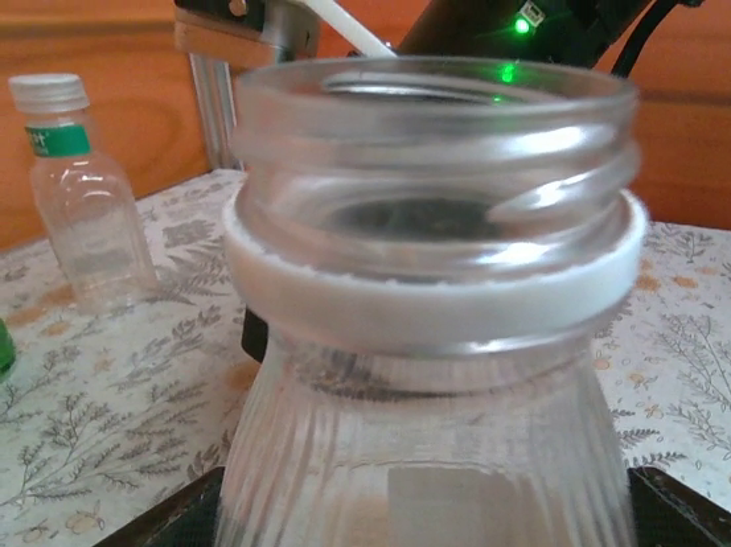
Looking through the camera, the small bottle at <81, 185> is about 35cm away.
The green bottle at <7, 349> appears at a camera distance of 32cm.
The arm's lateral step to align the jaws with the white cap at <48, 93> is 24cm to the left.
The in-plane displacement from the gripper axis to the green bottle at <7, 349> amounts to 27cm to the left and 9cm down.
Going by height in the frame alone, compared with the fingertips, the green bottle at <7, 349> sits higher.
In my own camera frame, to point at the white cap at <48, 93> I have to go up.
